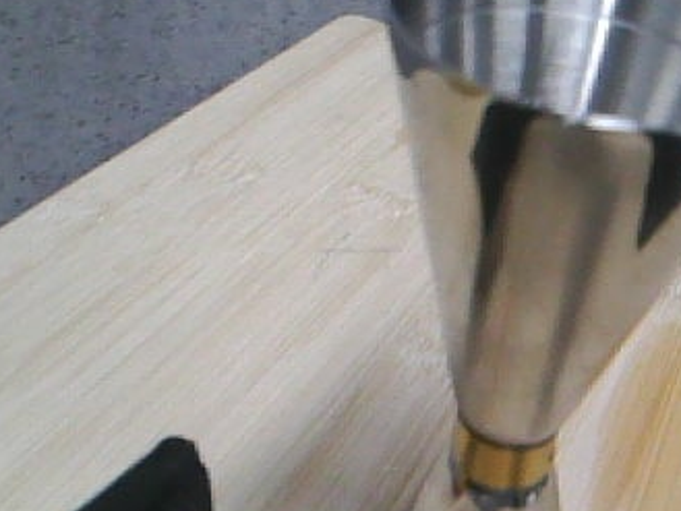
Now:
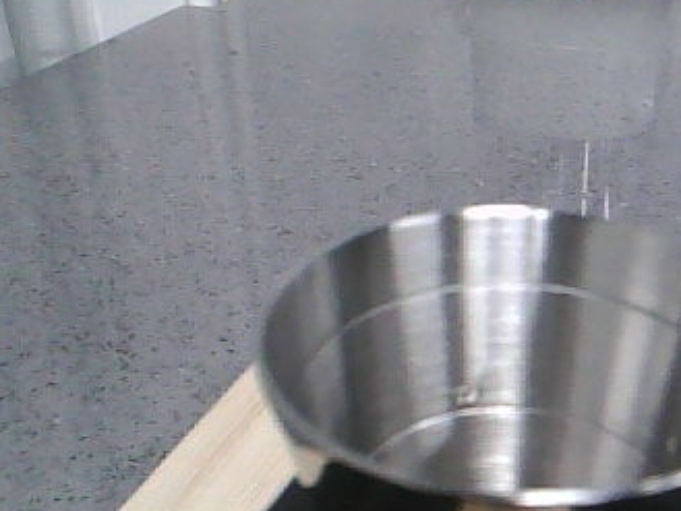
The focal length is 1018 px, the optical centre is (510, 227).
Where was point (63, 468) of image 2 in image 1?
[128, 83]
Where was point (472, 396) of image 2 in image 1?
moved
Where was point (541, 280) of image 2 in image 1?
moved
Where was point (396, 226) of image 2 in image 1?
moved
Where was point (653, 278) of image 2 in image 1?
moved
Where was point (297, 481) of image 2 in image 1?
on the gripper
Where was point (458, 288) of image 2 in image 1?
moved
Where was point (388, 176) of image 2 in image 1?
out of view
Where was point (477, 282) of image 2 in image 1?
moved
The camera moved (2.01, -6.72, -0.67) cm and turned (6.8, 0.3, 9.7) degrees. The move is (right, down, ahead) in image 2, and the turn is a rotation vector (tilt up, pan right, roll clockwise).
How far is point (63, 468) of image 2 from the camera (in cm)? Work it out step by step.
Same point in image 1: (128, 83)
Lens distortion: small
With the camera's turn undone = (128, 83) rotated by (-6.8, -0.3, -9.7) degrees = (116, 270)
Parallax in y = 270 − 468 = -198 px
Pixels from centre = 270 − 227 = 43 px
Depth = (focal length × move down − pixels from centre × move ahead) / parallax = (1018 × (-6.72) − 43 × (-0.67)) / (-198) = (-6840.96 − (-28.81)) / (-198) = -6812.15 / (-198) = 34.4 cm
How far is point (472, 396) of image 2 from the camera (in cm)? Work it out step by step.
Same point in image 1: it moved, so can't triangulate
Depth by eye ≈ 11.3 cm
